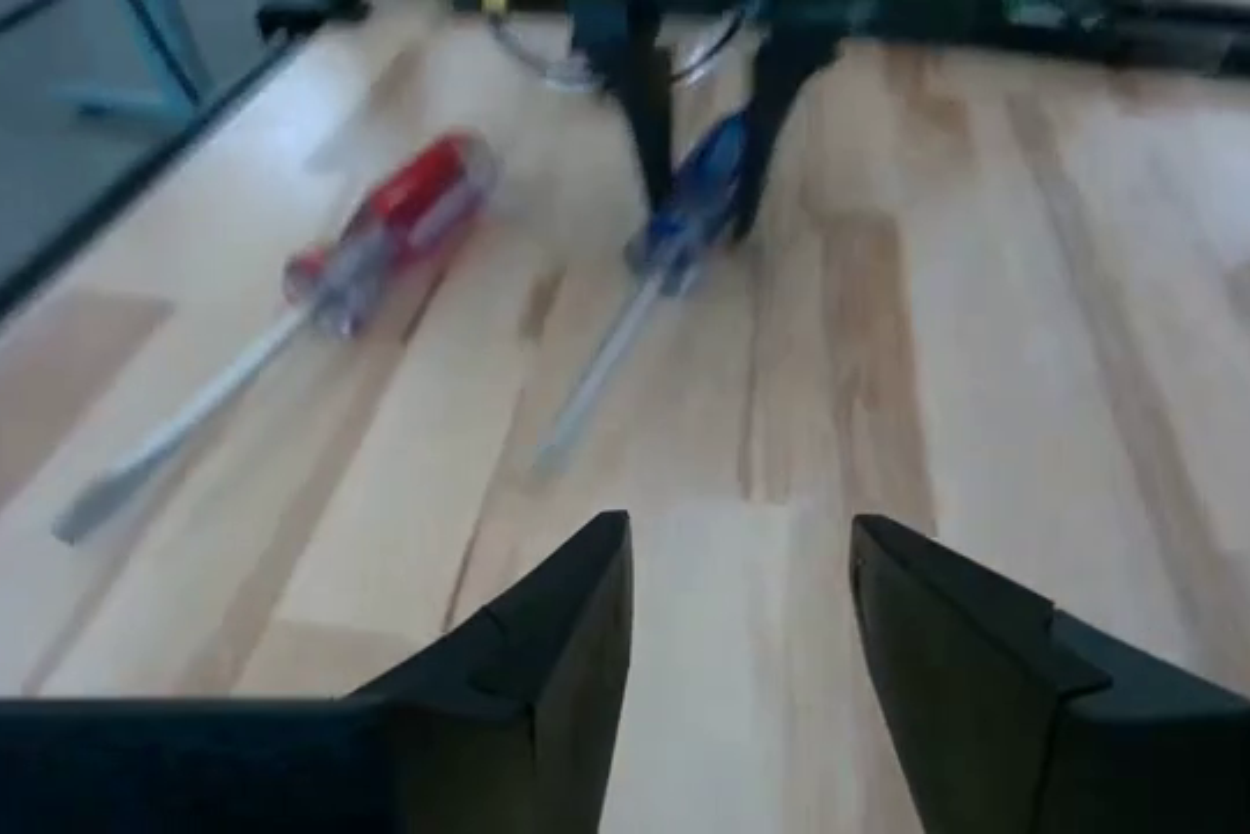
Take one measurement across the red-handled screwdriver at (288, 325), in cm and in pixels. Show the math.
Actual size: about 20.3 cm
Edge pixels: (55, 523), (491, 154)
Size in the image = sqrt((491 - 55)^2 + (523 - 154)^2) = 571 px
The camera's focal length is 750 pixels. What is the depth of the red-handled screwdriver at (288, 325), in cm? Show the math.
Depth = focal length * actual size / size in the image = 750 * 20.3 / 571 = 26.7 cm
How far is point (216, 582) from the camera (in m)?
0.201
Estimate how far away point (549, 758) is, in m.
0.062
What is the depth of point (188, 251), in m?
0.290
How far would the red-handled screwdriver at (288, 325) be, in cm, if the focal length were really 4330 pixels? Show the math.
Depth = focal length * actual size / size in the image = 4330 * 20.3 / 571 = 153.9 cm
